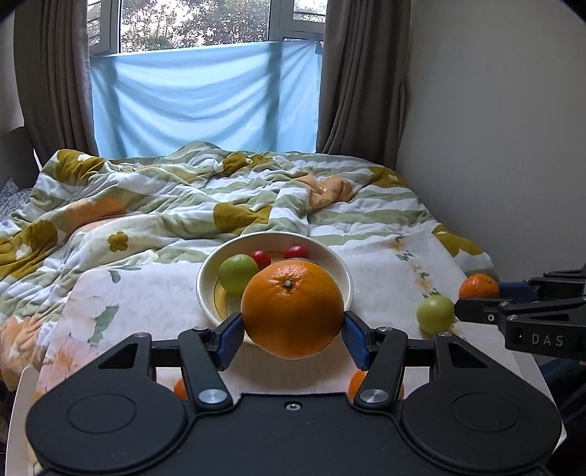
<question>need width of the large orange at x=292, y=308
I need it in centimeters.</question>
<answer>I'd put it at 5.0cm.</answer>
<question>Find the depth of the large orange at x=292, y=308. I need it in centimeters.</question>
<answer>Approximately 12.2cm.</answer>
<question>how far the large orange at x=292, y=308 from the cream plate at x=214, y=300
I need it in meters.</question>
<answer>0.239m</answer>
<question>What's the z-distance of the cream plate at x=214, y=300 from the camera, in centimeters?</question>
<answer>Around 33.7cm.</answer>
